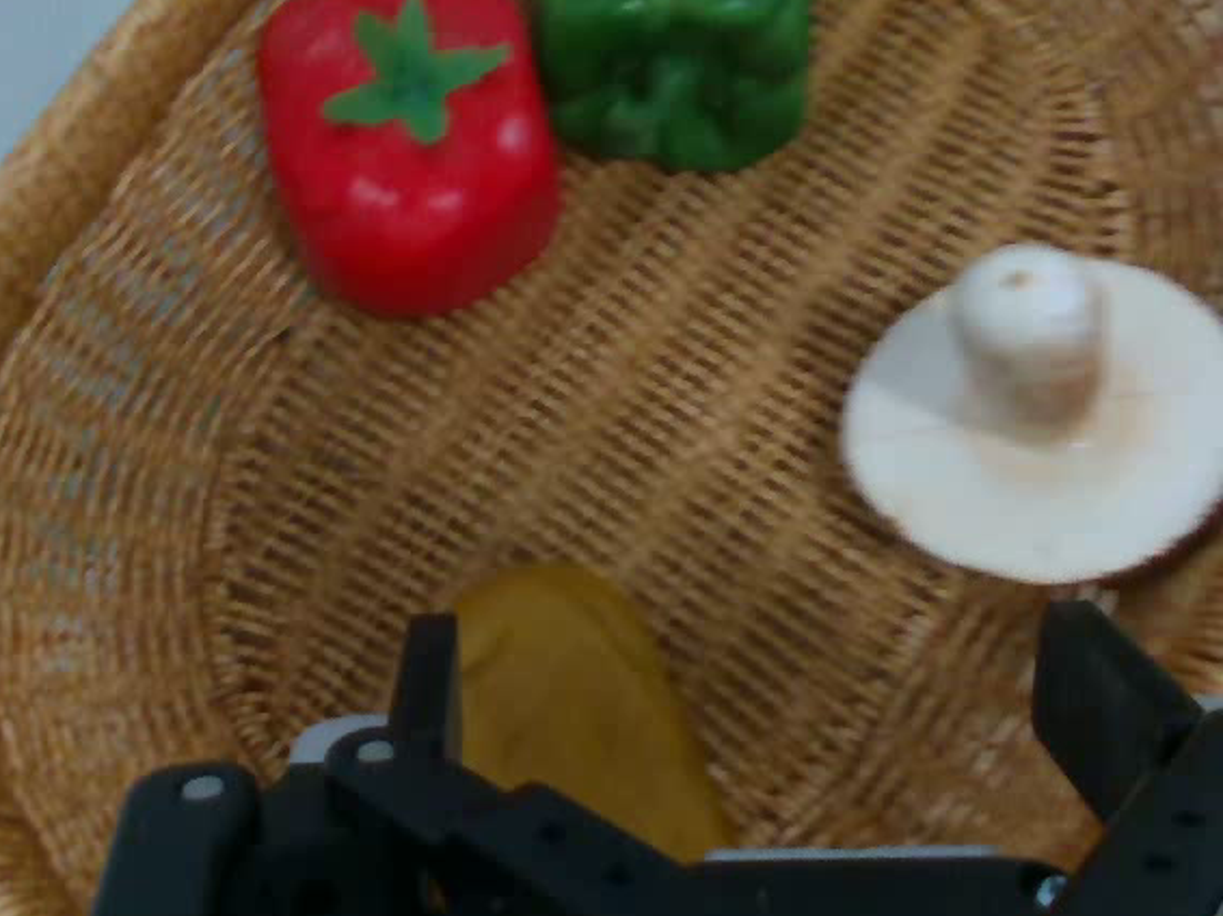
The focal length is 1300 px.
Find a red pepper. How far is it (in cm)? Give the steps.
Position in the image: (409, 139)
Edges: (268, 164), (548, 124)
Apparent size = √((548 - 268)² + (164 - 124)²) = 283 px
True size ≈ 6.2 cm
Distance = focal length × true size / apparent size = 1300 × 6.2 / 283 = 28.5 cm
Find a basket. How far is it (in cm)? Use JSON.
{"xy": [81, 500], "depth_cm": 31.1}
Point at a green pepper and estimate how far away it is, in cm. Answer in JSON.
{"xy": [675, 65], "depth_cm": 30.3}
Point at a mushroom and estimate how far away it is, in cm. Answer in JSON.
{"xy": [1033, 424], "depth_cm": 25.8}
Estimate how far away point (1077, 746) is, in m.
0.17
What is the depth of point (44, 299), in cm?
29.9
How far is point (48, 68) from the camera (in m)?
0.39
